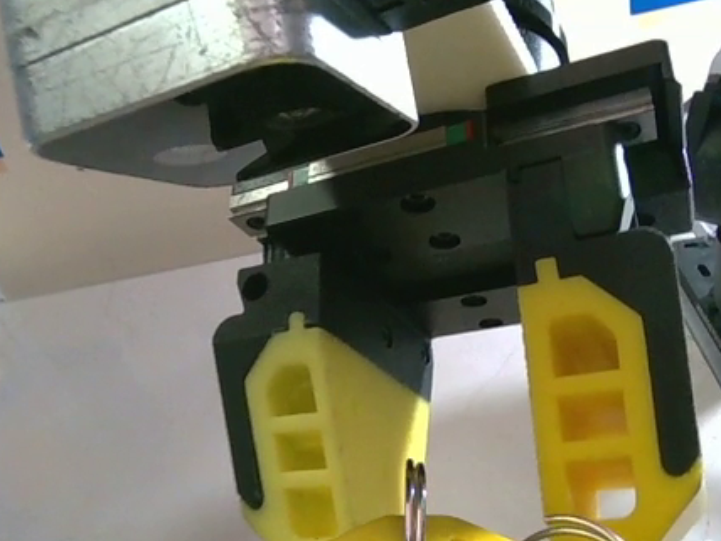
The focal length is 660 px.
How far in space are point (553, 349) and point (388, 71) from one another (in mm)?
52

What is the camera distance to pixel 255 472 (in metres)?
0.129

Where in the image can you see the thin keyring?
[413, 516]

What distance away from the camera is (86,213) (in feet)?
2.513

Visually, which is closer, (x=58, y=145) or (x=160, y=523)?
(x=58, y=145)

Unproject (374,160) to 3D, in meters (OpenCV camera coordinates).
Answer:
(0.003, -0.021, 0.132)

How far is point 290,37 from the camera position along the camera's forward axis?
71mm

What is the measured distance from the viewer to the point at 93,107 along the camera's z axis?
7.8 centimetres

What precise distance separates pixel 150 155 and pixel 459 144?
0.190 feet

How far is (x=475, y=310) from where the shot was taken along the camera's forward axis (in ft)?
0.535

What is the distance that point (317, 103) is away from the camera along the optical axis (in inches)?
3.38

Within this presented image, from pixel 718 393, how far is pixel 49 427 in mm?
467

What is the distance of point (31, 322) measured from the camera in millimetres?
677

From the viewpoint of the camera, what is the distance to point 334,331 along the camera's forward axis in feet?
0.430

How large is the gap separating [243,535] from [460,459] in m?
0.130

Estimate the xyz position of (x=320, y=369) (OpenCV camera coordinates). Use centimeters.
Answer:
(-0.7, 1.9, 12.5)

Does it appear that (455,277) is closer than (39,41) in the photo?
No

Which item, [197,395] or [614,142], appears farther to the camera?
[197,395]
